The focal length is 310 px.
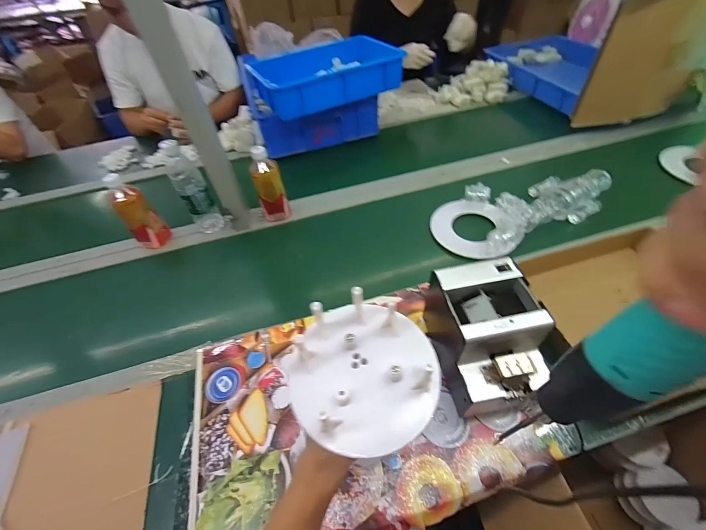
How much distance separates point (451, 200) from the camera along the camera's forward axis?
2.631ft

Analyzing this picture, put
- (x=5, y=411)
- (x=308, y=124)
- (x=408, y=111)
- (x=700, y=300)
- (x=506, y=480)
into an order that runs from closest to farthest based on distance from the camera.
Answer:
(x=700, y=300), (x=506, y=480), (x=5, y=411), (x=308, y=124), (x=408, y=111)

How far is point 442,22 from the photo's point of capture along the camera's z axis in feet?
4.10

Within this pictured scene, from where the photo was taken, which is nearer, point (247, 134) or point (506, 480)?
point (506, 480)

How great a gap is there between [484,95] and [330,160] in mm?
604

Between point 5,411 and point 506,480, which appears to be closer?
point 506,480

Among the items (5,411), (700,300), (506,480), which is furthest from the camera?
(5,411)

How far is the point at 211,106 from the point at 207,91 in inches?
1.98

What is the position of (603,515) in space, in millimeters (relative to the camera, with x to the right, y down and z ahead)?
(581, 582, 721)

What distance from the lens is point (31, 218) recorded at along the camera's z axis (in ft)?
4.19

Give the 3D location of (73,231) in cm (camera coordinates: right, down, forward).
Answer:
(-123.3, -15.0, 136.8)

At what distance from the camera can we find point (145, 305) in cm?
100.3

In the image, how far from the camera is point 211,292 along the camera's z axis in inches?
36.75

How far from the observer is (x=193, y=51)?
1.14m

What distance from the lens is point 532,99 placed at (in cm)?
115.3

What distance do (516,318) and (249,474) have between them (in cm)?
43.0

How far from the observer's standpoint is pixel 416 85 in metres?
1.25

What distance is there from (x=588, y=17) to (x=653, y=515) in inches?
63.20

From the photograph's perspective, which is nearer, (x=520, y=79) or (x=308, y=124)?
(x=308, y=124)

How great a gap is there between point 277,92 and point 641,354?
88.6cm

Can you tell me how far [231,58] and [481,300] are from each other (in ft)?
4.23

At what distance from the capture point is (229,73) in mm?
1209

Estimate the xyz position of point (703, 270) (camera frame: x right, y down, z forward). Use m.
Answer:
(0.108, 0.002, 0.096)
